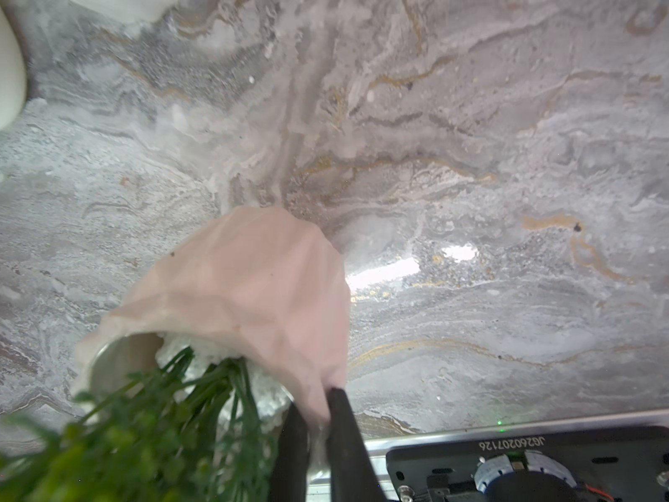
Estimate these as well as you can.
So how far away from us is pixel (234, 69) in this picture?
Its depth is about 0.163 m.
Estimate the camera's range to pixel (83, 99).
About 0.179 m.
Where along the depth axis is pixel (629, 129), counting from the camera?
Pixel (629, 129) sits about 0.153 m away.
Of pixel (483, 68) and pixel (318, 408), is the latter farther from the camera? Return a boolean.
False
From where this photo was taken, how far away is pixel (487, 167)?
Depth: 0.166 m.
